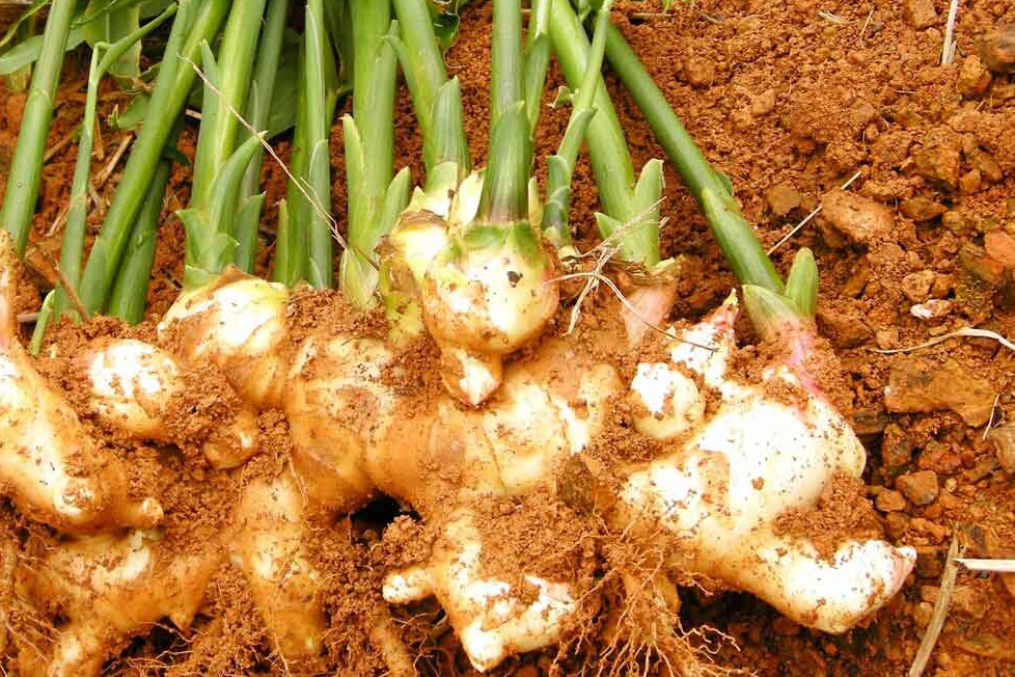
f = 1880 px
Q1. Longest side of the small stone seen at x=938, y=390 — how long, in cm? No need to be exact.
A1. ~4 cm

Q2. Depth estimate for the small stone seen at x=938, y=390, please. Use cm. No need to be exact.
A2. ~72 cm

